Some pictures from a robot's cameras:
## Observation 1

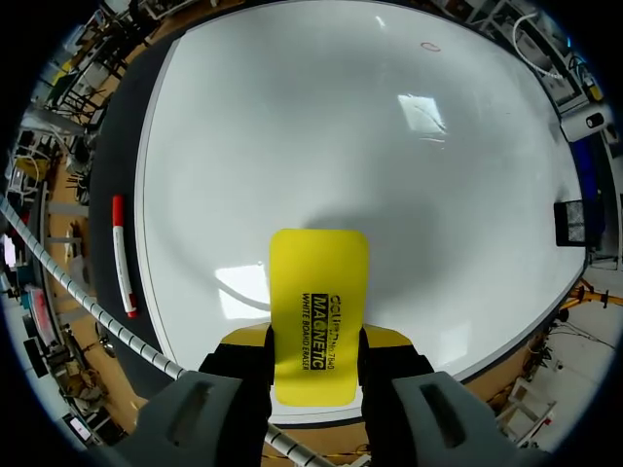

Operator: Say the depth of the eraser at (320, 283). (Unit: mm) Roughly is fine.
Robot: 94mm
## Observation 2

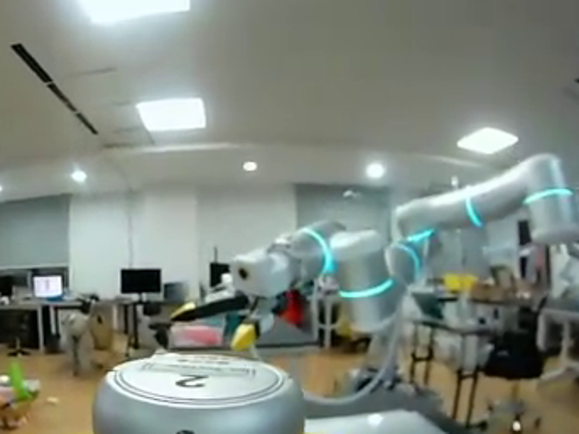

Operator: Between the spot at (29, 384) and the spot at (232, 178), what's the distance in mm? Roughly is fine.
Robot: 3799mm
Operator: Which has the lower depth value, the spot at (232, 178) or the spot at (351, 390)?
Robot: the spot at (351, 390)
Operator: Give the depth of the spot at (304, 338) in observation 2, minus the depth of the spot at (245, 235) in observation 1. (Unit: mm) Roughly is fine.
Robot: 1589mm
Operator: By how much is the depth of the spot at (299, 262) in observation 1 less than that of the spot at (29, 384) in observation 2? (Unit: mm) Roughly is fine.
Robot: 1825mm
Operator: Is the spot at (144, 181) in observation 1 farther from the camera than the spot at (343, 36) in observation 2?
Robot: no
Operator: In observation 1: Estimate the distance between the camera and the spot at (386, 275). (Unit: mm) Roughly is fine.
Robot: 154mm
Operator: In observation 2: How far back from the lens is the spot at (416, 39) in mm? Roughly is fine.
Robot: 2267mm
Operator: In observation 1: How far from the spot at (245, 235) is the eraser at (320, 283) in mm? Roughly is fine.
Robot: 87mm
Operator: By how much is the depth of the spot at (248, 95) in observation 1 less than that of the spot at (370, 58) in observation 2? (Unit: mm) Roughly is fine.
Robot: 2405mm
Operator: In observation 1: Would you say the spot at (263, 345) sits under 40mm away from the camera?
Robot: no
